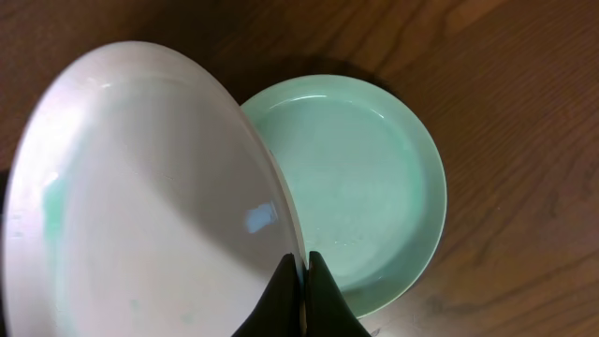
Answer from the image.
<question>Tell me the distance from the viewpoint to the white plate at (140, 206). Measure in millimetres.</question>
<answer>152 millimetres</answer>
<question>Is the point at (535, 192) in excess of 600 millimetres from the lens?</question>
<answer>No</answer>
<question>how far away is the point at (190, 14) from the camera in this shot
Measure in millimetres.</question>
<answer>240 millimetres</answer>
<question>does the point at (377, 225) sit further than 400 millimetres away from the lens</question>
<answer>No</answer>
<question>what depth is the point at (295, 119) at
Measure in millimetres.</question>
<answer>237 millimetres</answer>
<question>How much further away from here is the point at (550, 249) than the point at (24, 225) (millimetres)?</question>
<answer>108 millimetres</answer>
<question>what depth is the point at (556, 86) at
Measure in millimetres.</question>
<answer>254 millimetres</answer>
